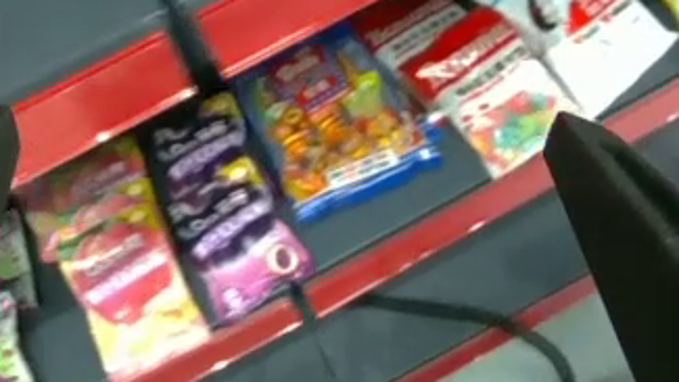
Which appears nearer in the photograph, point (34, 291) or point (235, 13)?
point (235, 13)

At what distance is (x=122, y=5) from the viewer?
0.354 metres

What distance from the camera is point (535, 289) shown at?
43.56 inches

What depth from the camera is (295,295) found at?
712mm

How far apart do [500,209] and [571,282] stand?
0.407 m

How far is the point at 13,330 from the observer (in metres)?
0.681

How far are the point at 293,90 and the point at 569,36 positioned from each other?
30.0cm

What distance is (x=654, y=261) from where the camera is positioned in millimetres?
100

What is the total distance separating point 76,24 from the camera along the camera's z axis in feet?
1.155

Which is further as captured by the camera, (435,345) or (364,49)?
(435,345)

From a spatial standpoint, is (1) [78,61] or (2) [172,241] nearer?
(1) [78,61]

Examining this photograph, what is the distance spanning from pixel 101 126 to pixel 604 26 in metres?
0.609

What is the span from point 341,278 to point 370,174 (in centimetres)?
11.2

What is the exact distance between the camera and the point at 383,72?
2.591 feet

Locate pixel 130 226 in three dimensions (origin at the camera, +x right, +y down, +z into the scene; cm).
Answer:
(-22.4, 3.9, 71.4)

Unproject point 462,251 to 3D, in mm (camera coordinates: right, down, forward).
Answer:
(187, 95, 1134)

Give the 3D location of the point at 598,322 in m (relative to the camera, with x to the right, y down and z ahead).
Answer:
(0.396, 0.205, 1.161)

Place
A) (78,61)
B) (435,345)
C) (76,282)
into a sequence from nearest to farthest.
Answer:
(78,61)
(76,282)
(435,345)

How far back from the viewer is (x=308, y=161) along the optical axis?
737 millimetres

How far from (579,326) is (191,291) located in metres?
0.695

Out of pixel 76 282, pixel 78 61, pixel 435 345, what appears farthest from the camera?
pixel 435 345

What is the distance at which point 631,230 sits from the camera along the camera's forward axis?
0.105 metres

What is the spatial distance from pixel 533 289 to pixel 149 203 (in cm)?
63.1
